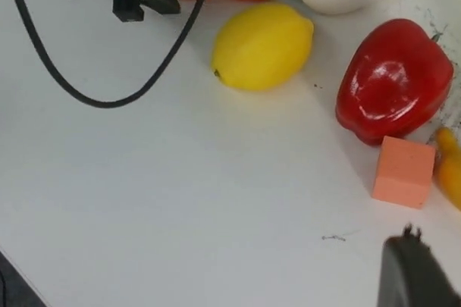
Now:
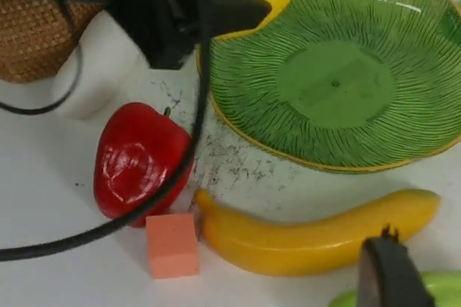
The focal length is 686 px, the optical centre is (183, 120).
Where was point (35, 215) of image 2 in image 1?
[268, 103]
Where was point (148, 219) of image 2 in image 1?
[386, 139]
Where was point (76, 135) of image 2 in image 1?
[325, 39]
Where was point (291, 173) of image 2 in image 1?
out of view
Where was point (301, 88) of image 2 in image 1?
out of view
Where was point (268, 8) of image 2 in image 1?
moved
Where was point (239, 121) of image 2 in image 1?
out of view
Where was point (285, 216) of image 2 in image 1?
out of view
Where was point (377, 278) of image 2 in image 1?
on the gripper
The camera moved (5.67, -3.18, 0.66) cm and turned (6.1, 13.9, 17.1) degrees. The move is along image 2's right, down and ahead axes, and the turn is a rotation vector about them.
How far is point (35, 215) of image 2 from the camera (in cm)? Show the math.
In image 1: (268, 103)
Lens distortion: small
With the camera's turn undone = (268, 103) rotated by (-6.1, -13.9, -17.1) degrees = (105, 176)
Shift in x = 105 - 35 = 70 px
Pixels from centre = 105 - 183 = -78 px
Depth = (focal length · move right - pixels from centre · move ahead) / shift = (686 · 5.67 - (-78) · 0.66) / 70 = (3889.62 - (-51.48)) / 70 = 3941.1 / 70 = 56.3 cm
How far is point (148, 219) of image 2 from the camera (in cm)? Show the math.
In image 1: (386, 139)
Lens distortion: small
With the camera's turn undone = (386, 139) rotated by (-6.1, -13.9, -17.1) degrees = (224, 175)
Shift in x = 224 - 148 = 76 px
Pixels from centre = 224 - 183 = 41 px
Depth = (focal length · move right - pixels from centre · move ahead) / shift = (686 · 5.67 - 41 · 0.66) / 76 = (3889.62 - 27.06) / 76 = 3862.56 / 76 = 50.8 cm
